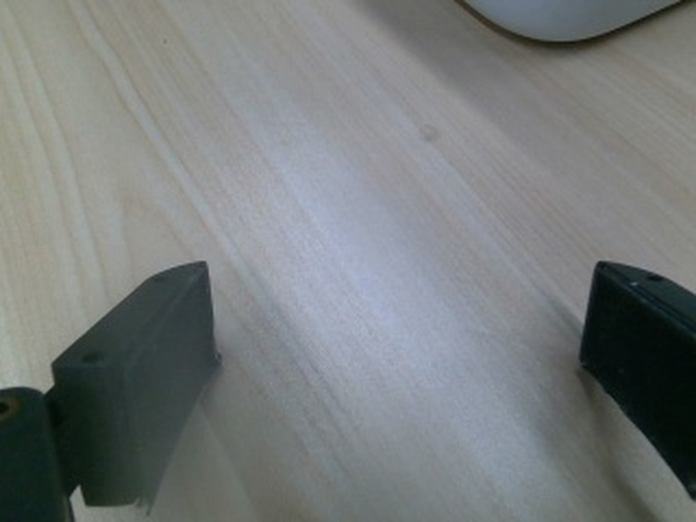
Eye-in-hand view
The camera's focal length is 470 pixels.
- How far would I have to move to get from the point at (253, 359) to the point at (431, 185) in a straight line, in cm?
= 6.3
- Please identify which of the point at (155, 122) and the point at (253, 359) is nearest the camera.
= point at (253, 359)
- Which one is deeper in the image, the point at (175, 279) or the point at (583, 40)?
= point at (583, 40)
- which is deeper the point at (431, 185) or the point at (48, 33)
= point at (48, 33)
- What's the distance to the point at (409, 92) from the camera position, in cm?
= 14.1
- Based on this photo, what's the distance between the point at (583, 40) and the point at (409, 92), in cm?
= 6.2
